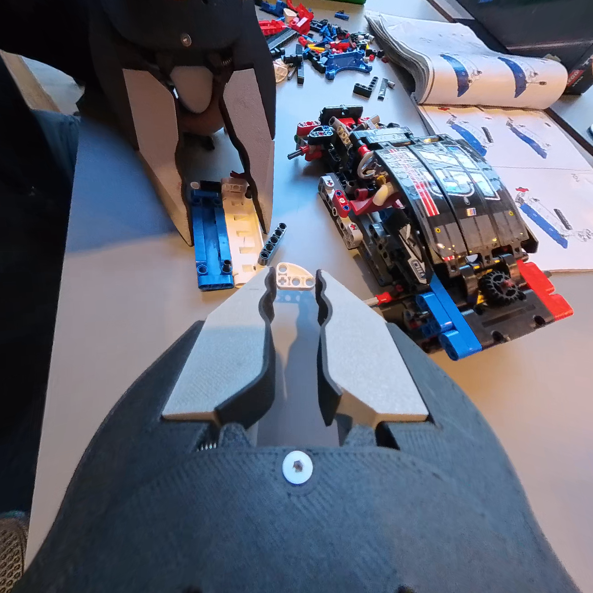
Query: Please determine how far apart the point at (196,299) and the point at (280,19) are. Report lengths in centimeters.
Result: 46.6 centimeters.
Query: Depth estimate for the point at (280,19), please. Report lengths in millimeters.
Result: 374 millimeters.
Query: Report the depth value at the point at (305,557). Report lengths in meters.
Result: 0.039 meters.
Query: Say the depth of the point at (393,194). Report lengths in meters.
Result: 0.176 meters.
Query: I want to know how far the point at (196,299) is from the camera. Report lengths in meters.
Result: 0.174 meters.
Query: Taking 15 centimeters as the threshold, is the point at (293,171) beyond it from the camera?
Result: Yes.
